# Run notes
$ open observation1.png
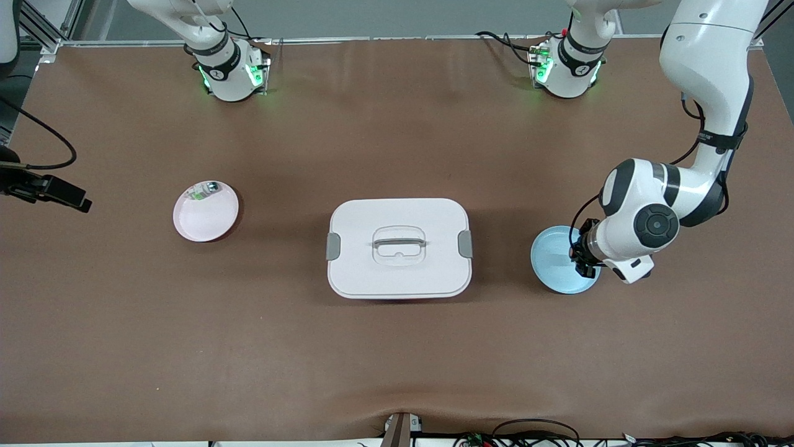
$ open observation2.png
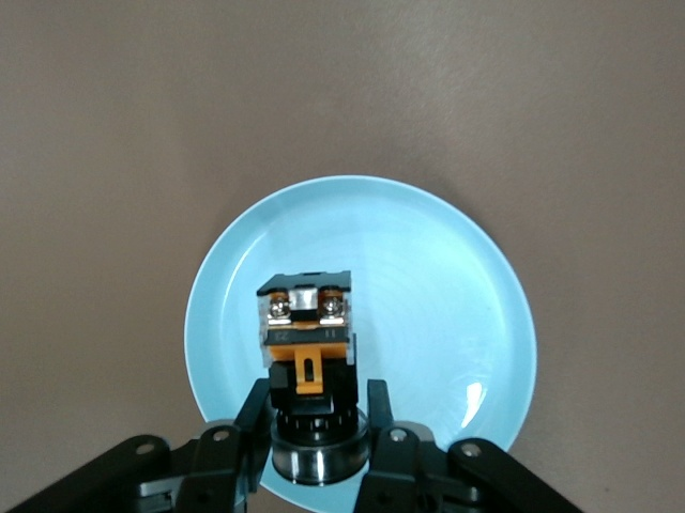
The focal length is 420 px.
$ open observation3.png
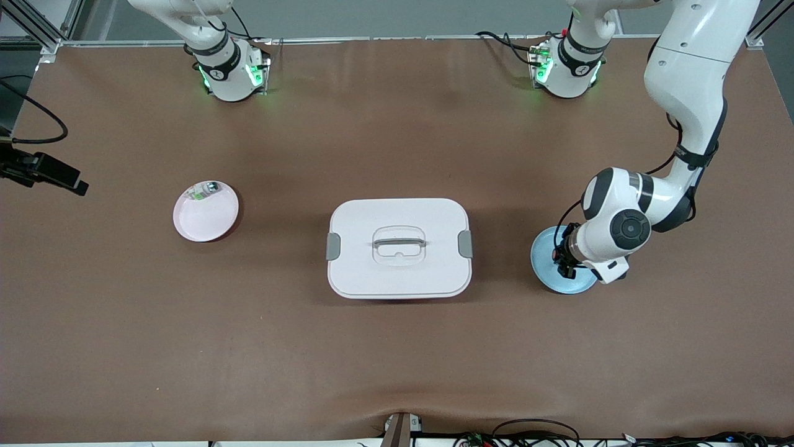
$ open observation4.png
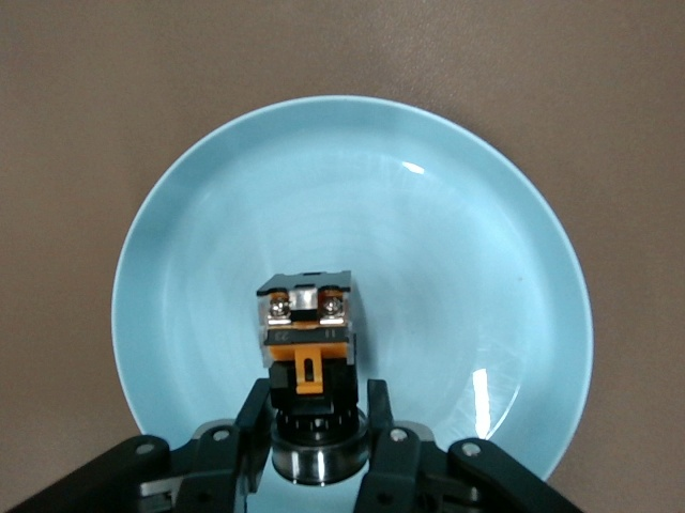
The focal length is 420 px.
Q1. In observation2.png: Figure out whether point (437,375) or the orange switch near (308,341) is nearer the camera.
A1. In the comparison between the orange switch near (308,341) and point (437,375), the closer to the camera is the orange switch near (308,341).

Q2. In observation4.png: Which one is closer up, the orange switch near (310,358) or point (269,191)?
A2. Between the orange switch near (310,358) and point (269,191), the lens is nearest to the orange switch near (310,358).

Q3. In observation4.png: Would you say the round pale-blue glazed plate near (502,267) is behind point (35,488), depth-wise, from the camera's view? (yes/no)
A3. No.

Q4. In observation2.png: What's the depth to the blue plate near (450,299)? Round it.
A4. Measured from the camera, the blue plate near (450,299) is 22 cm away.

